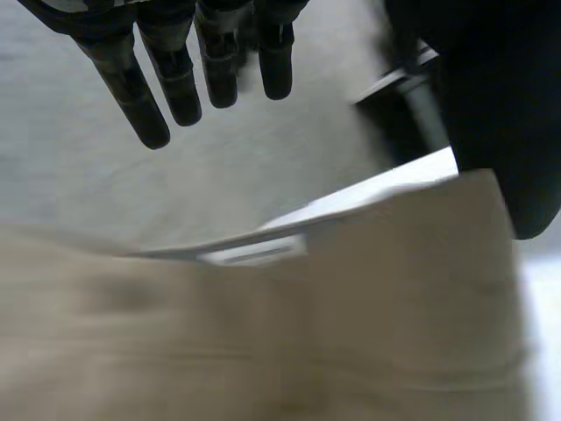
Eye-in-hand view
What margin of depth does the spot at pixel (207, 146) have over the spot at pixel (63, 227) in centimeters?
around 30.7 cm
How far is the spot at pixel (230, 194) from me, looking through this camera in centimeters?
around 93.0 cm
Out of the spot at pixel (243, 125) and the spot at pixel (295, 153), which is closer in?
the spot at pixel (243, 125)
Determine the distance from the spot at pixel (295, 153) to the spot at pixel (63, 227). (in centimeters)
around 78.5 cm
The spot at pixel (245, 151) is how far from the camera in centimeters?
around 102.3 cm
